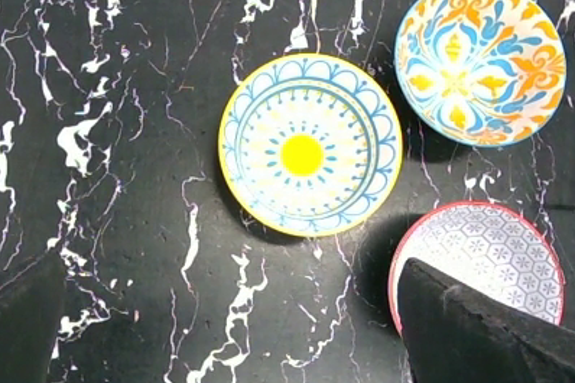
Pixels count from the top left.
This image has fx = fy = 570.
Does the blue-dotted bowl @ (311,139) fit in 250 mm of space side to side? yes
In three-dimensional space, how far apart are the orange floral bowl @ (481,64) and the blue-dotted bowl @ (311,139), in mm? around 147 mm
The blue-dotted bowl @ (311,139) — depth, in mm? around 420 mm
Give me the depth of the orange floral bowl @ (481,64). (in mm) around 433 mm
